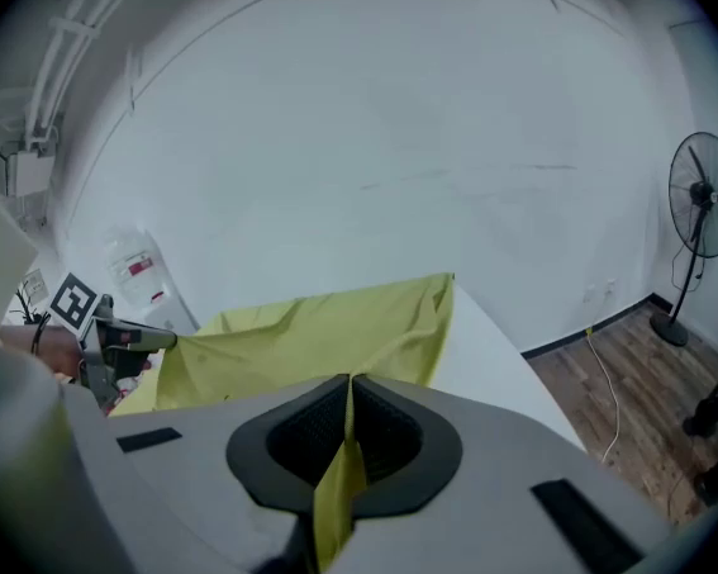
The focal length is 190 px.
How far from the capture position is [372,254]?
731mm

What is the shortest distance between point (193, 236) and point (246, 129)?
57.4cm

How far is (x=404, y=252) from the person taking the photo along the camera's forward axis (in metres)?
0.717

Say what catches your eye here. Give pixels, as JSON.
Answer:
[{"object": "tablecloth", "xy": [336, 492]}, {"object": "standing fan", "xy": [704, 221]}]

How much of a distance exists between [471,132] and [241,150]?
0.875 m

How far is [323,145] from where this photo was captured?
575mm

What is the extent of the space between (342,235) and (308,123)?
0.436 meters

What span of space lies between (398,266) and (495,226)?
42.4 cm

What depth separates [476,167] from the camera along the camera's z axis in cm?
55.4

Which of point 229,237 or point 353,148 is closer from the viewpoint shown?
point 353,148

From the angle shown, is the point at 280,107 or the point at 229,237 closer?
the point at 280,107

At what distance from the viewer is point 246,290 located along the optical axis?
86.5 centimetres

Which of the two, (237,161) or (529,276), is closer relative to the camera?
(237,161)

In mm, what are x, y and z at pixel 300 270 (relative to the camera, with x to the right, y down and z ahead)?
(-247, -69, 788)

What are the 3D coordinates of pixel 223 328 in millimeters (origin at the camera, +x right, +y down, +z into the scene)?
(-472, 150, 584)

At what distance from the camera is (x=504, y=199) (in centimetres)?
58.6

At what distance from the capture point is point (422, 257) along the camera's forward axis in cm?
71.8

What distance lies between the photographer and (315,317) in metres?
0.520
